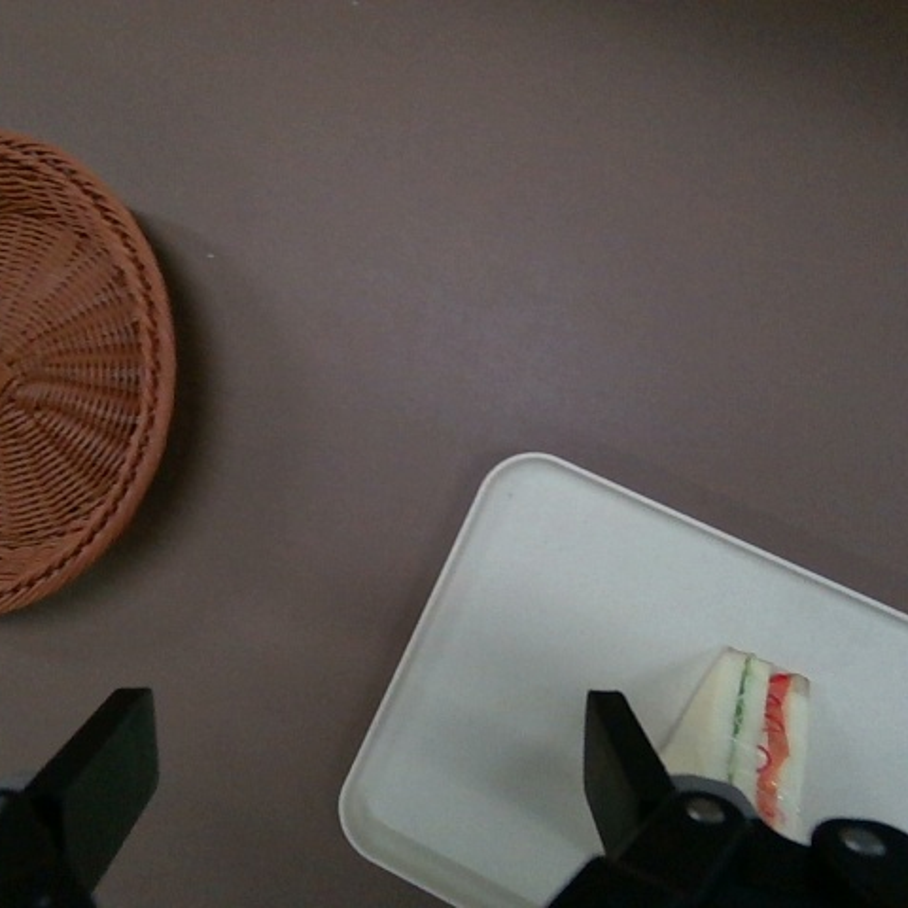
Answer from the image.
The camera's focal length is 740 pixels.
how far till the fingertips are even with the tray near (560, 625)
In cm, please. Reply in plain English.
Ignoring sideways offset, the tray near (560, 625) is ahead of the fingertips along the tool axis by 25.7 centimeters.
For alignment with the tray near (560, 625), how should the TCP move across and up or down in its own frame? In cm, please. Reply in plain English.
Aligning the claw with the tray near (560, 625) in the gripper frame takes 9.0 centimeters right and 8.6 centimeters down.
